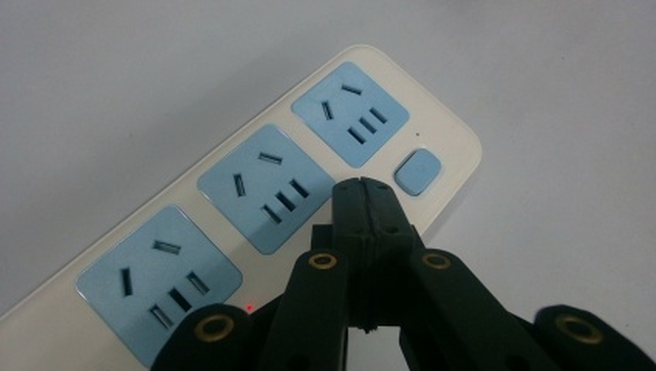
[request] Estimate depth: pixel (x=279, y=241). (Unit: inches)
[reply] 4.1 inches
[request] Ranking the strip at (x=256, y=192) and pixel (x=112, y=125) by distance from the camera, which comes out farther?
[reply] Pixel (x=112, y=125)
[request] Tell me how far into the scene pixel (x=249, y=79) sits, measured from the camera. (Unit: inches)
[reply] 6.2 inches
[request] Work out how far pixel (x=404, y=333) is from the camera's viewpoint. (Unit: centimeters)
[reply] 7.7 centimeters
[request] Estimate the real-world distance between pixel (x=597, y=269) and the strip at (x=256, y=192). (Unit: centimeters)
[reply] 15.7 centimeters
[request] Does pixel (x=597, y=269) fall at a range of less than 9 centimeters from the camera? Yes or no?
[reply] No
